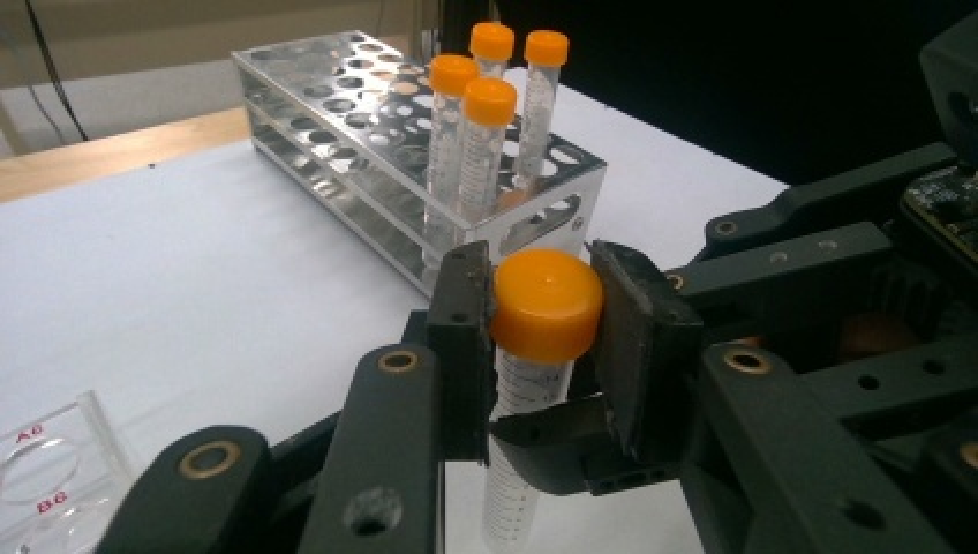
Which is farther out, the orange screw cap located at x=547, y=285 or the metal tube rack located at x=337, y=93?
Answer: metal tube rack
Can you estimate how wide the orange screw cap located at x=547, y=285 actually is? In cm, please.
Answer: 1.8
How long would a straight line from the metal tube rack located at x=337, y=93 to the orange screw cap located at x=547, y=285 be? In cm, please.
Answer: 26.5
